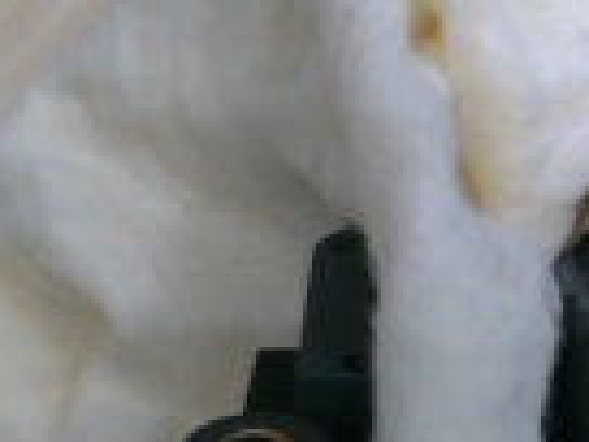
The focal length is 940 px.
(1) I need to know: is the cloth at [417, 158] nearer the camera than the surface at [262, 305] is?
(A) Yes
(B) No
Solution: A
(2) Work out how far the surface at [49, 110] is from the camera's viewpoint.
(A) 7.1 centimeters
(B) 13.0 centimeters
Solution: B
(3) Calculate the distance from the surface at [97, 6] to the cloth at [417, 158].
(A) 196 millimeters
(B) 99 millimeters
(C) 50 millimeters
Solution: B
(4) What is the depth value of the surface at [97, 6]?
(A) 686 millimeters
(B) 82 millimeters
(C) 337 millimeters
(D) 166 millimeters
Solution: D
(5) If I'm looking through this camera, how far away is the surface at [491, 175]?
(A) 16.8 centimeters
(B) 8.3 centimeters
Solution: B
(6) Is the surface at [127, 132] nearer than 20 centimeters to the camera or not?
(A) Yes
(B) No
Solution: A
